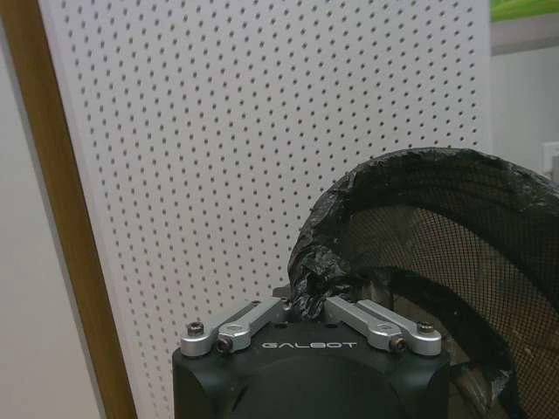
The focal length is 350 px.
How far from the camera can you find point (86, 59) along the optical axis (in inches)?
15.71

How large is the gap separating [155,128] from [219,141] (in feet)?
0.261

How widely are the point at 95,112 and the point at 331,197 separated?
1.124 ft

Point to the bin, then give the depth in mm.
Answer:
(437, 253), 272 mm

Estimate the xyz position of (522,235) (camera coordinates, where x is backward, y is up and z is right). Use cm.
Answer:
(-24.2, -1.4, 17.2)

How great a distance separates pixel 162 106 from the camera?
0.412 meters

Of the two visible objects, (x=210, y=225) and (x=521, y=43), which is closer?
(x=210, y=225)

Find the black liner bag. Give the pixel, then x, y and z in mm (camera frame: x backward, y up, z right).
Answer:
(316, 262), at (-177, -24, 18)

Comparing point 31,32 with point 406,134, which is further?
point 31,32

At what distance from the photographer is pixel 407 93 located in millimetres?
420

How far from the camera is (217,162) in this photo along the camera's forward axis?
42.6 centimetres

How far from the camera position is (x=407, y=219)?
265mm

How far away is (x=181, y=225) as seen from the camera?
1.438 feet

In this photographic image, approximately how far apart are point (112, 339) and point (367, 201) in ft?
1.603

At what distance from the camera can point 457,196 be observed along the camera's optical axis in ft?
0.827

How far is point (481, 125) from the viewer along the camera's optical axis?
43.2cm

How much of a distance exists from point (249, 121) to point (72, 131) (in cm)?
22.1

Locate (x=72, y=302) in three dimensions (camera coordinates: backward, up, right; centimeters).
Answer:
(-49.5, -12.6, -30.1)

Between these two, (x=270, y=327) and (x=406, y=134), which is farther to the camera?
(x=406, y=134)
